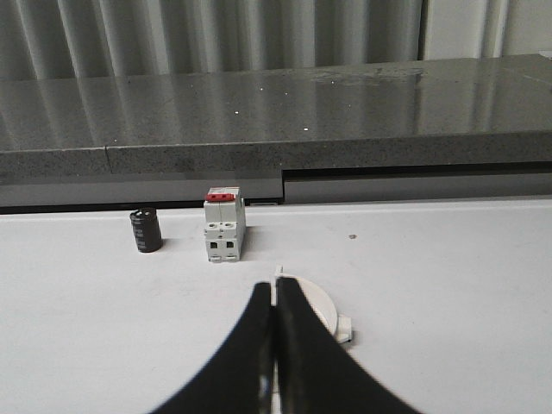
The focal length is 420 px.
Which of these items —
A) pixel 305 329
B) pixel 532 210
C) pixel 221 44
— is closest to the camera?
pixel 305 329

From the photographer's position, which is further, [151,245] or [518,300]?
[151,245]

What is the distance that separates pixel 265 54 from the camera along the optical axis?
1.067 meters

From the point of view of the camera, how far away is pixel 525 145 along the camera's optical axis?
529mm

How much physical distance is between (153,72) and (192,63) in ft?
0.348

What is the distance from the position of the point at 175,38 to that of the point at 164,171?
2.050 ft

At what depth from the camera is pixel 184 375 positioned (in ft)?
1.098

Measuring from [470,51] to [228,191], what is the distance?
865 millimetres

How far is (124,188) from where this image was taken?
0.596 meters

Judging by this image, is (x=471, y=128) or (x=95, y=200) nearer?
(x=471, y=128)

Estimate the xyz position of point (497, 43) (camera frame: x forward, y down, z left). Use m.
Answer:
(1.047, -0.375, -0.547)

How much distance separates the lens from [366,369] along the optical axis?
0.328m

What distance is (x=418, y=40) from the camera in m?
1.053

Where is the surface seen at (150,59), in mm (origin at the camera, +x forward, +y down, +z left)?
(1101, -355, 316)

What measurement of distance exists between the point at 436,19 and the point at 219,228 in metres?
0.848

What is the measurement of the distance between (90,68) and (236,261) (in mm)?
878

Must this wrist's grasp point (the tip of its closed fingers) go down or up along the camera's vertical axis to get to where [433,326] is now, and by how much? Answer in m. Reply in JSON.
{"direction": "down", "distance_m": 0.078}

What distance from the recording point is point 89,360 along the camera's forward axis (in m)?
0.354

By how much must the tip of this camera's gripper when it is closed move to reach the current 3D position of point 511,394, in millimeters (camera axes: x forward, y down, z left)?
(182, 106, -164)

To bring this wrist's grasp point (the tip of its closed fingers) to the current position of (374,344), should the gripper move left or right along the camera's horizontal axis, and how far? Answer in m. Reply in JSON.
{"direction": "right", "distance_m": 0.080}

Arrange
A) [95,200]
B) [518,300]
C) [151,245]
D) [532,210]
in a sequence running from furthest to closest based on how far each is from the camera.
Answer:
[95,200]
[532,210]
[151,245]
[518,300]

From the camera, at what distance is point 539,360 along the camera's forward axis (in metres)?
0.324

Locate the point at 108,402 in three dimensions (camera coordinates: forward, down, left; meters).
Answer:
(0.316, 0.151, 0.122)

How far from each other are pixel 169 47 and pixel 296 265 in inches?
31.71

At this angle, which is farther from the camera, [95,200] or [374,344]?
[95,200]

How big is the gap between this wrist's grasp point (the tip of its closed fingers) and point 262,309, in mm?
23

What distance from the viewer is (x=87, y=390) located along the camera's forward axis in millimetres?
327
